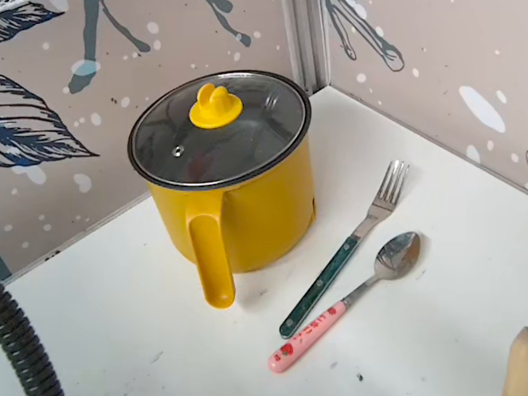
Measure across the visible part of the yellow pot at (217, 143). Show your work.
Real size: about 14.4 cm
Edge pixels: (161, 218), (306, 143)
Size in pixels = sqrt((306 - 161)^2 + (218 - 143)^2) = 163 px
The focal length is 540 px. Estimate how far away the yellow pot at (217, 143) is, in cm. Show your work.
Depth = focal length * real size / size in pixels = 540 * 14.4 / 163 = 47.7 cm
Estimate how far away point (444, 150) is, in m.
0.624
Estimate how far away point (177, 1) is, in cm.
63.4
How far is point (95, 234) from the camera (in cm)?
59.5
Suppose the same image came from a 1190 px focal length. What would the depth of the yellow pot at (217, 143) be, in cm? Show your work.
Depth = focal length * real size / size in pixels = 1190 * 14.4 / 163 = 105.1 cm
